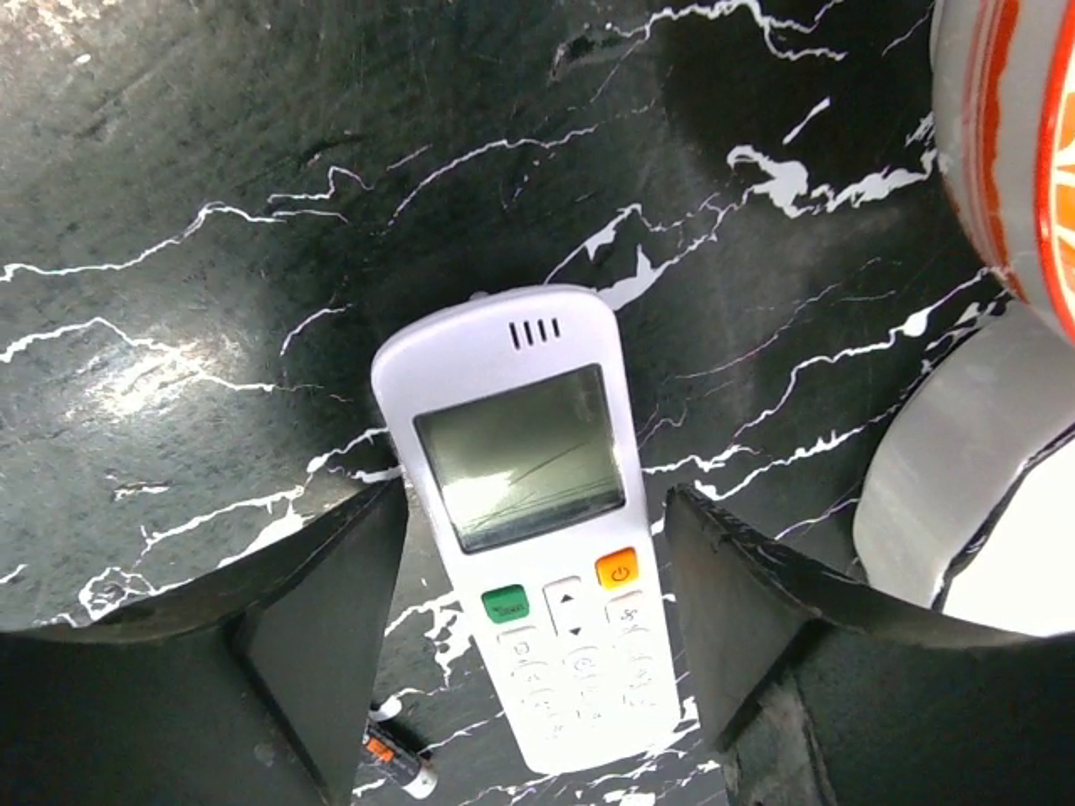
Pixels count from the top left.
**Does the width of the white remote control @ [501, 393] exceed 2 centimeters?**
Yes.

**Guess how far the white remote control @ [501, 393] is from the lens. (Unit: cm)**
12.0 centimeters.

